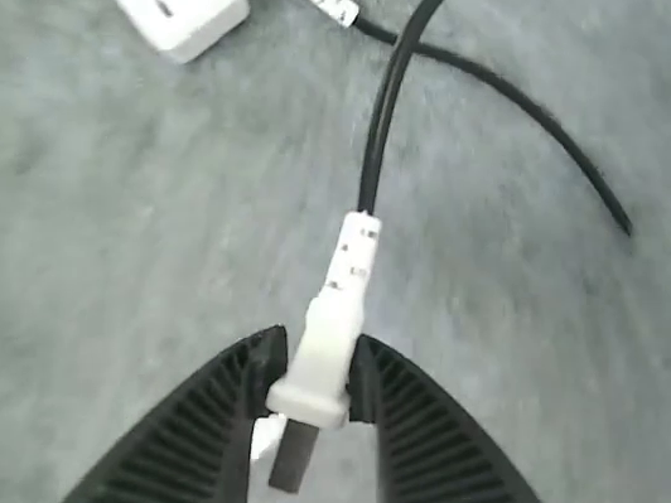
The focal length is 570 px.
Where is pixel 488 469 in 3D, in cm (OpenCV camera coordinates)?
(2.4, 3.4, 8.8)

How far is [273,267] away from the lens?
202 millimetres

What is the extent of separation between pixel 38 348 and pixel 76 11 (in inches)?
4.44

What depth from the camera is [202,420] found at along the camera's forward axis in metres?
0.097

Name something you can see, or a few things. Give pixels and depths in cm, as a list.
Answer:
- white plug [320, 358]: 11.9 cm

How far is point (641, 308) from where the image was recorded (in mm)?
212

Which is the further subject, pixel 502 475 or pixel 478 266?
pixel 478 266

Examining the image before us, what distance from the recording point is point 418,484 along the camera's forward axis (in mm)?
88

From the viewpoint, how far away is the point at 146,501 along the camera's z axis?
0.081 m

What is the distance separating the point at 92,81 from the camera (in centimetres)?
18.6

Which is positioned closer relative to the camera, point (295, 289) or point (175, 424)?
point (175, 424)

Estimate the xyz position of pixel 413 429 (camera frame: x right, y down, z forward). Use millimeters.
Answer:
(14, 31, 99)

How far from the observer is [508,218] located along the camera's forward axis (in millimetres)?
203

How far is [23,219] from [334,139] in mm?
107

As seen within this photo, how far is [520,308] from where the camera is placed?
0.210 m

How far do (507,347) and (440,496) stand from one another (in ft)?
0.448

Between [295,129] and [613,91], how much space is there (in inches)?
4.37

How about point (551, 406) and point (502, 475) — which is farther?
point (551, 406)
